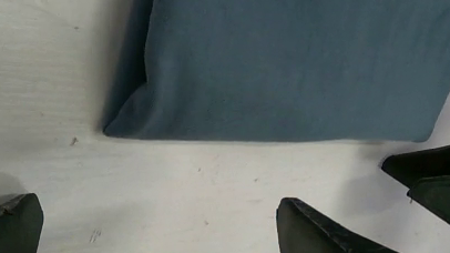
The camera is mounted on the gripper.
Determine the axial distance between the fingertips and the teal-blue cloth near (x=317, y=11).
9.7 centimeters.

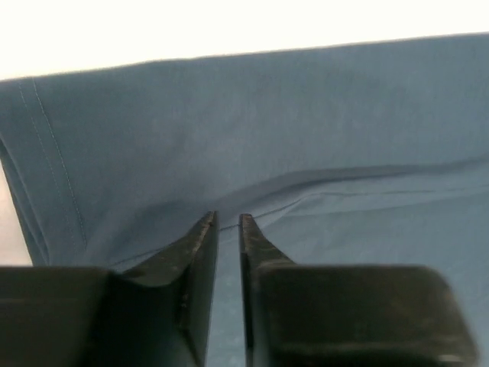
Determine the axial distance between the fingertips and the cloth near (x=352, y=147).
6.7 centimeters.

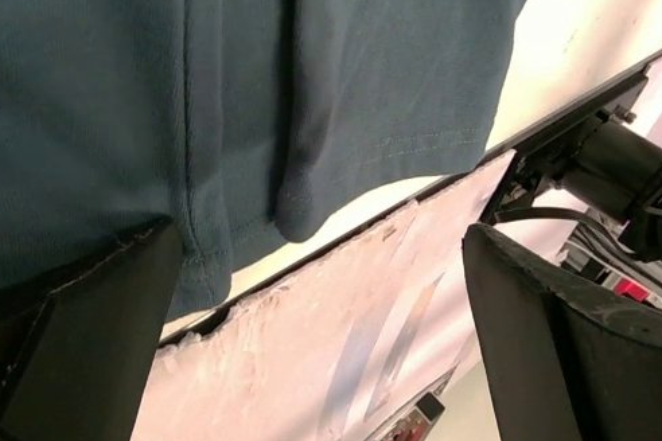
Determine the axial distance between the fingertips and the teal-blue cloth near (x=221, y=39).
1.7 centimeters.

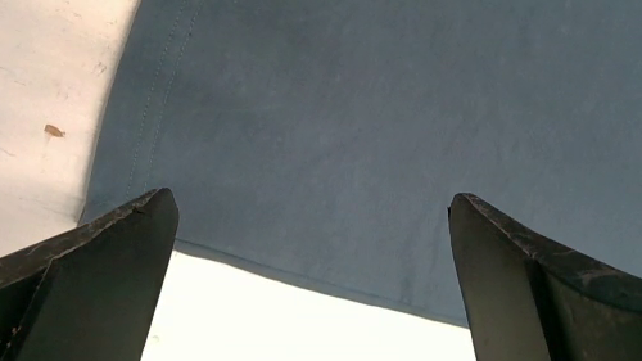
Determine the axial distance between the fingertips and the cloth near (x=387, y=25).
10.4 centimeters.

